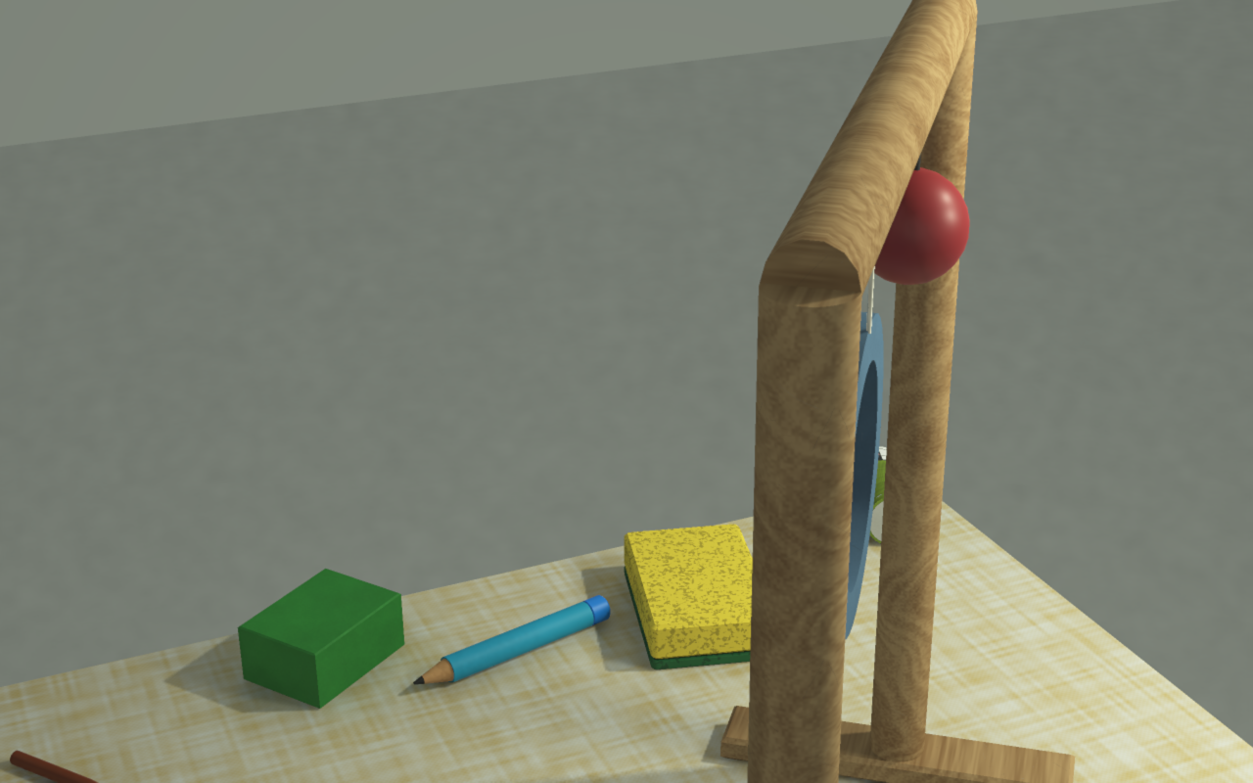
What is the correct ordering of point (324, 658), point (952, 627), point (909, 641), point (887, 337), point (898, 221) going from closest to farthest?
point (898, 221)
point (909, 641)
point (324, 658)
point (952, 627)
point (887, 337)

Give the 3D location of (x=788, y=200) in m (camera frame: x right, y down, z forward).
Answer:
(0.395, -0.467, 4.462)

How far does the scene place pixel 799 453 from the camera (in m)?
0.45

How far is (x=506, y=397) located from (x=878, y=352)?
2857 mm

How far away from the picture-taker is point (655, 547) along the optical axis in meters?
0.99

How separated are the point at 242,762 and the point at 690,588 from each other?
242 mm

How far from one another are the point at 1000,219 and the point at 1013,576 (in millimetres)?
3420

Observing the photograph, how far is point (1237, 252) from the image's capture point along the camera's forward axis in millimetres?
4112

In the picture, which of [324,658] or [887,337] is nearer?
[324,658]

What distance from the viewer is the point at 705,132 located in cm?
497.6

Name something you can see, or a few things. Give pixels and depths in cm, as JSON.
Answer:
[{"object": "marker", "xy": [517, 641], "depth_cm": 93.1}, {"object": "ball", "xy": [924, 231], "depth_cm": 64.6}]

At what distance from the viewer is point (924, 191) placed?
648mm

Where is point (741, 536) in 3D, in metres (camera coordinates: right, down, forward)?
(0.063, 0.079, 0.997)

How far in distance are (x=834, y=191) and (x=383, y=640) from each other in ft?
1.72

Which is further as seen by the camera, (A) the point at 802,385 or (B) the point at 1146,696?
(B) the point at 1146,696

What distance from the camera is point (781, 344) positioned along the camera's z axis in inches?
17.25

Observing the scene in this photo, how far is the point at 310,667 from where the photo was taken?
889 millimetres

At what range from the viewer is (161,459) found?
10.596 ft
